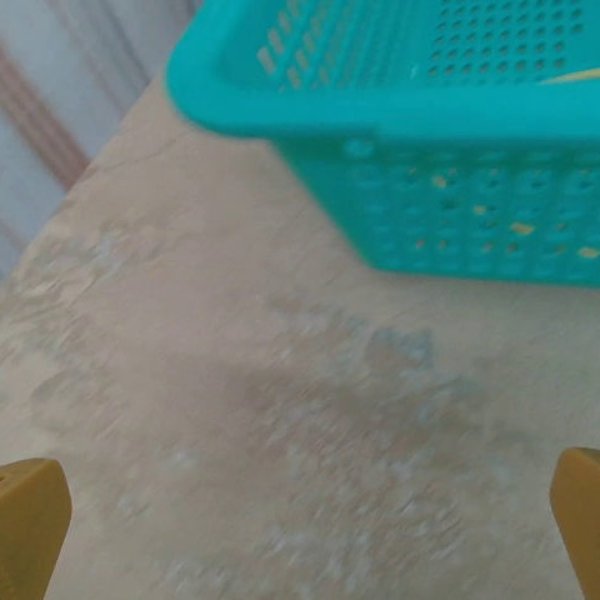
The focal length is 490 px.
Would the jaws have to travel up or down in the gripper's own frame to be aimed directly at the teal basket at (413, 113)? Up
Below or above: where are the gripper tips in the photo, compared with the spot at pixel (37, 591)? Above
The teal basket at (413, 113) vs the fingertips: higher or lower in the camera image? Higher
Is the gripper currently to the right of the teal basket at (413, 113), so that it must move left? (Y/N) N
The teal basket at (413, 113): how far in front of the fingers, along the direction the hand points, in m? Approximately 0.032 meters
